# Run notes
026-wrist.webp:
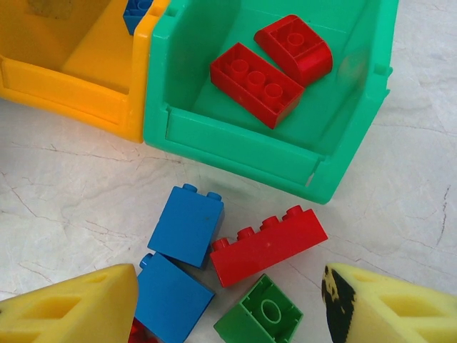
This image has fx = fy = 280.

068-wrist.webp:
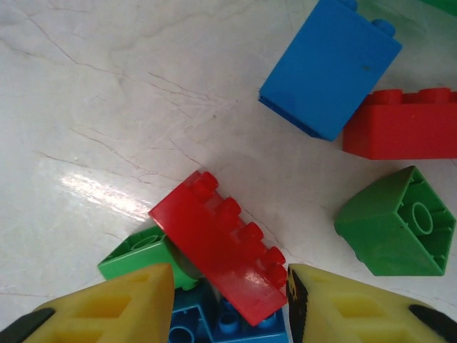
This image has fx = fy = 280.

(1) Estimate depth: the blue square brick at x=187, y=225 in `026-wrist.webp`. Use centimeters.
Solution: roughly 15.7 cm
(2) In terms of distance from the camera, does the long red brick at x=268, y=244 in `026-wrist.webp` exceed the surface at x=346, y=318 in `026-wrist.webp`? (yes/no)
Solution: yes
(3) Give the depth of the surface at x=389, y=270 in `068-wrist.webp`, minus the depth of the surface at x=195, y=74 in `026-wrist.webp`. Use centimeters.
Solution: -8.4 cm
